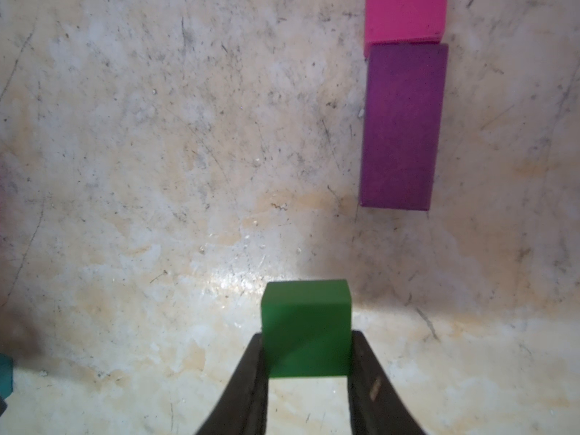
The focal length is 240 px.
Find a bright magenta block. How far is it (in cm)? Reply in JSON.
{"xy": [405, 23], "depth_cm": 9.3}
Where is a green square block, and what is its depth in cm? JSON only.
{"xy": [305, 312], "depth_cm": 8.3}
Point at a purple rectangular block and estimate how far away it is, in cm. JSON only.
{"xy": [401, 128], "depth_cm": 9.9}
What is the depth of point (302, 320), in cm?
8.4
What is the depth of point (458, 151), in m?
0.111
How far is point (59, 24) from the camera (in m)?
0.132
